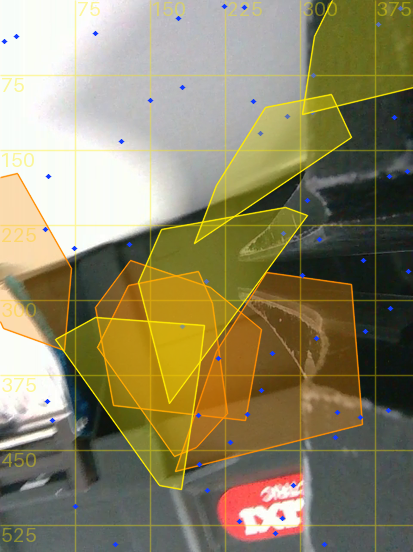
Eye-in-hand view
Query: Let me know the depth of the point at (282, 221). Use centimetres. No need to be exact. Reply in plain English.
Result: It's about 9 centimeters away.
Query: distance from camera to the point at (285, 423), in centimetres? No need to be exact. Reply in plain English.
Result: Maybe 11 centimeters.
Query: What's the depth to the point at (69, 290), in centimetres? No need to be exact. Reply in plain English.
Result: The depth is 14 centimeters.
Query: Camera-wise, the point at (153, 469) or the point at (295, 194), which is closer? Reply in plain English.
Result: The point at (295, 194) is closer.
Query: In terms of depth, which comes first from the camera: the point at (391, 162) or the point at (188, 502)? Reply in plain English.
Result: the point at (391, 162)
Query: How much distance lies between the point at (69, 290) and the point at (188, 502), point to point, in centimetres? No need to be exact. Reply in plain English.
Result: I get 9 centimeters.
